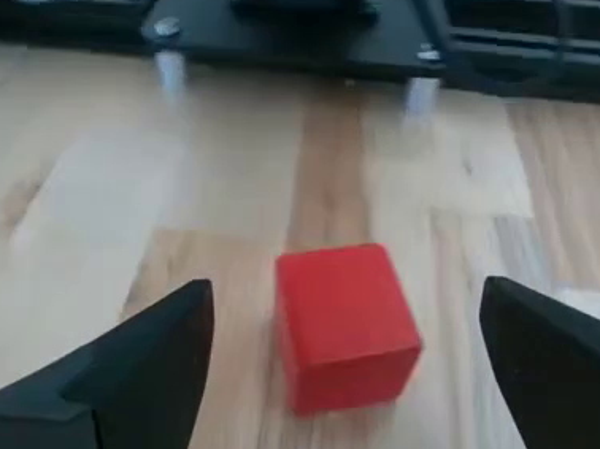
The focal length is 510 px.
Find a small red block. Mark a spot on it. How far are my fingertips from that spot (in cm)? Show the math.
Where the fingertips would meet: pixel (349, 301), depth ≈ 10.9 cm
Small red block: pixel (345, 327), depth ≈ 11.4 cm
Forward = object depth - fingertip depth = 11.4 - 10.9 = 0.5 cm
Right of the fingertips ≈ -0.1 cm
Down from the fingertips ≈ 0.7 cm
Distance = sqrt(forward^2 + right^2 + down^2) = sqrt(0.5^2 + (-0.1)^2 + 0.7^2) = 0.9 cm
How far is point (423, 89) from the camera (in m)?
0.210
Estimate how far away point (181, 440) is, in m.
0.085
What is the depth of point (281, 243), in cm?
16.3
